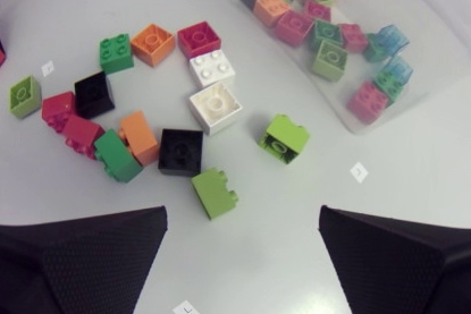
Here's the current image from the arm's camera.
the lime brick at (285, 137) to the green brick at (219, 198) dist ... 67mm
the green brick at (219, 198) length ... 30mm
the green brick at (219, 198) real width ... 19mm
